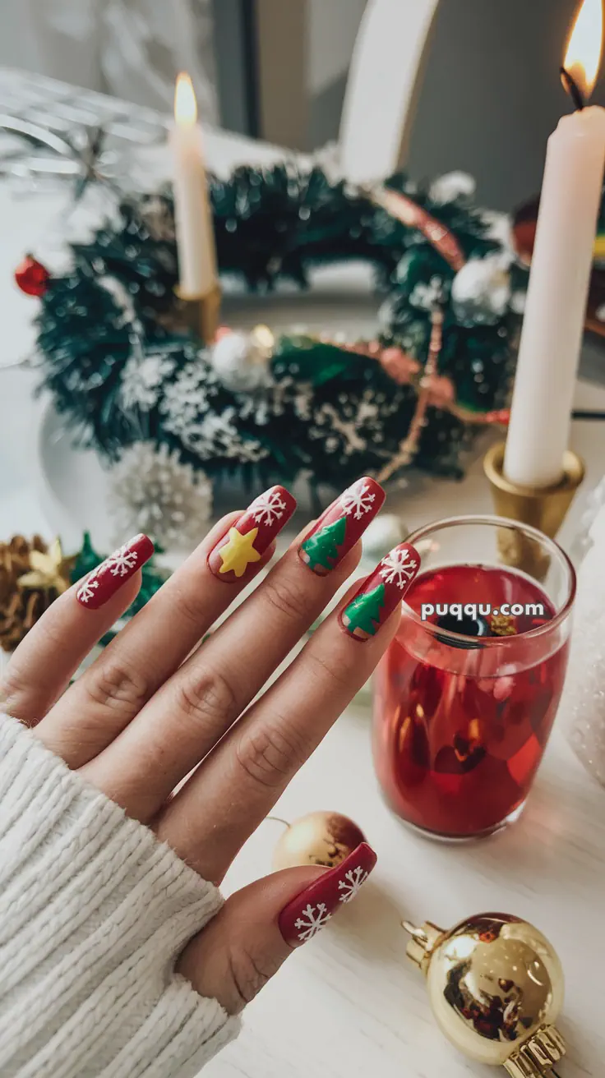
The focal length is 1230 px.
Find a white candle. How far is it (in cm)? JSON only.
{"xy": [192, 199], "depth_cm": 61.8}
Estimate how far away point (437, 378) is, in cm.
56.7
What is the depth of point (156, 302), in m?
0.661
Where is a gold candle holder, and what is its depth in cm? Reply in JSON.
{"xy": [531, 509], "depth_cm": 49.4}
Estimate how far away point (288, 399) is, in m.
0.530
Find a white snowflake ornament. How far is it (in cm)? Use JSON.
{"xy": [159, 497], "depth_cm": 53.6}
